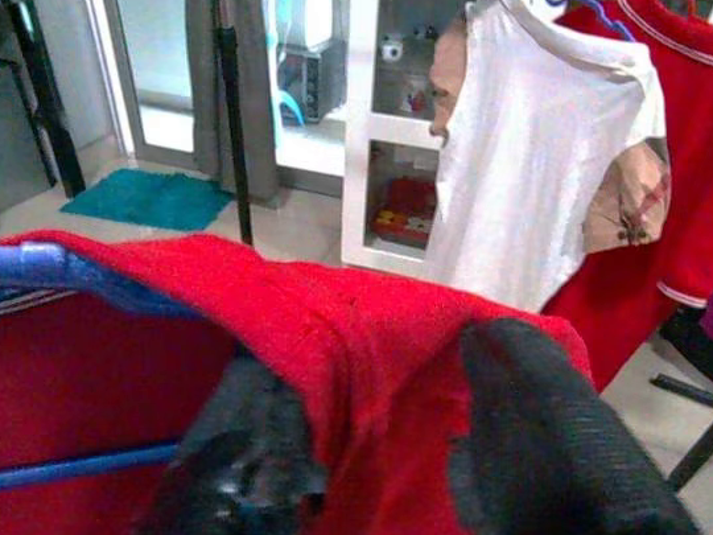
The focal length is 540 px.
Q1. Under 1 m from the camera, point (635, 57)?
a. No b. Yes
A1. b

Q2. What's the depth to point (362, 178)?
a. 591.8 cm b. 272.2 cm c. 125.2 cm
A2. c

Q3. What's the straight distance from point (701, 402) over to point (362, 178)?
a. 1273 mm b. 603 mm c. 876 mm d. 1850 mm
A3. c

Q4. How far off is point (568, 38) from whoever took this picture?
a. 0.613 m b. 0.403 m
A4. a

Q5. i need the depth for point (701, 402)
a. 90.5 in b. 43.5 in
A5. b

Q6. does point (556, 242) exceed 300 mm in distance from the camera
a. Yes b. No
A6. a

